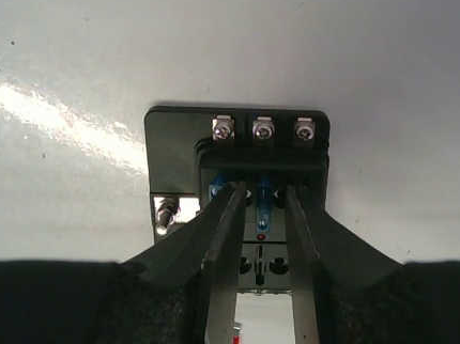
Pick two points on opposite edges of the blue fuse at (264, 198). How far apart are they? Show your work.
True size: about 2.1 cm
Opposite edges: (264, 177), (264, 232)
Apparent size = 232 - 177 = 55 px
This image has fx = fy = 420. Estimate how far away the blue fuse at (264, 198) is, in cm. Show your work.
Distance from the camera = focal length * true size / apparent size = 420 * 2.1 / 55 = 16.0 cm
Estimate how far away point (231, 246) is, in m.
0.11
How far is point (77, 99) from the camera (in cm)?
15.9
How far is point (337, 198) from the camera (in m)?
0.18
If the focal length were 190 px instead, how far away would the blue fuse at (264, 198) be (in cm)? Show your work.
Distance from the camera = focal length * true size / apparent size = 190 * 2.1 / 55 = 7.3 cm
